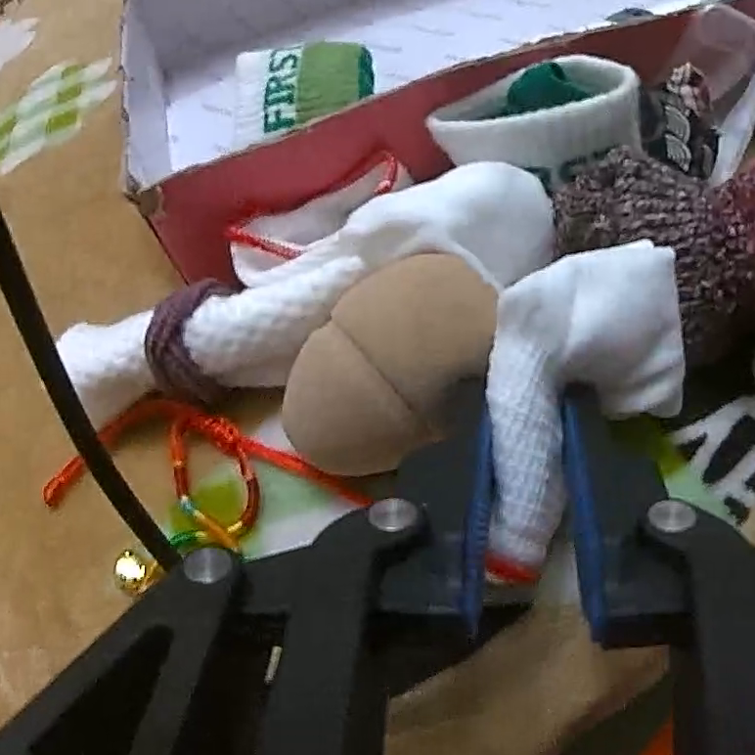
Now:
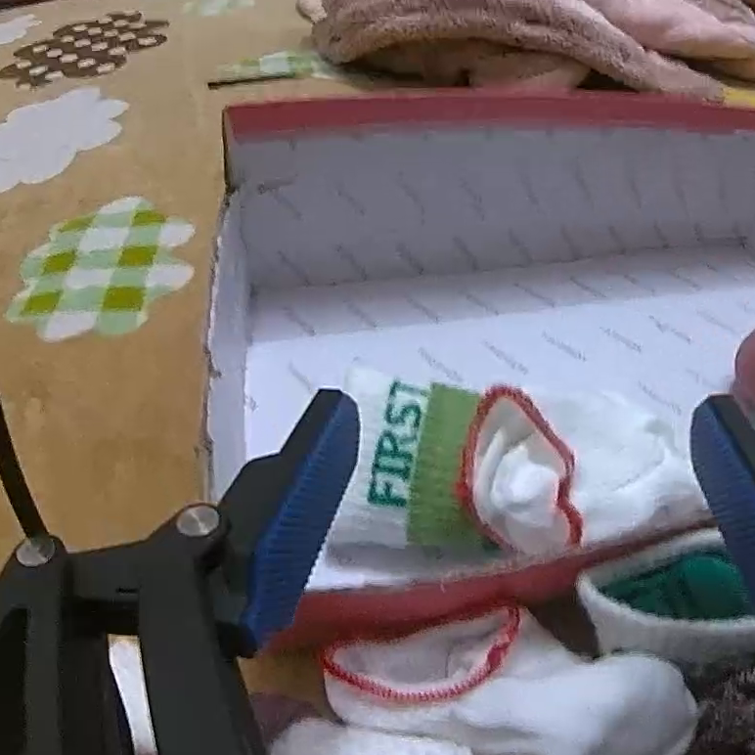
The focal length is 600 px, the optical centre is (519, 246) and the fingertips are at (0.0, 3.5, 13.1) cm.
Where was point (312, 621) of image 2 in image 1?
[213, 204]
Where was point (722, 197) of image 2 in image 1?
out of view
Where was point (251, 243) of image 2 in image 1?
[152, 21]
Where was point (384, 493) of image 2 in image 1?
[276, 120]
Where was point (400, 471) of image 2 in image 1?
[285, 99]
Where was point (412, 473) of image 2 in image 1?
[295, 98]
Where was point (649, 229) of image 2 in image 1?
out of view
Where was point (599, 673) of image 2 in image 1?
[459, 172]
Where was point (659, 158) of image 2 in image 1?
out of view
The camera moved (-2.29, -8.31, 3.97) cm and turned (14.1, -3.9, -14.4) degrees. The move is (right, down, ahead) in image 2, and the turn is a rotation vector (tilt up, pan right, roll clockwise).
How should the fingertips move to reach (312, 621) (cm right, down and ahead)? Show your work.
In image 1: (213, 204)
Lens distortion: too large to triangulate
Depth by eye ≈ 12.0 cm
Right of the camera ≈ -5.1 cm
Down from the camera ≈ 9.2 cm
From the fingertips = (right, down, depth) - fingertips = (-5.1, 9.2, 12.0) - (0.0, 3.5, 13.1) = (-5.1, 5.7, -1.1) cm
Between the fingers? no
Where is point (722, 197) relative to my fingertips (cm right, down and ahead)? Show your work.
In image 1: out of view, so can't triangulate
Depth by eye ≈ 31.4 cm
Right of the camera ≈ 11.1 cm
Down from the camera ≈ -2.7 cm
From the fingertips = (right, down, depth) - fingertips = (11.1, -2.7, 31.4) - (0.0, 3.5, 13.1) = (11.1, -6.2, 18.3) cm
Between the fingers? no
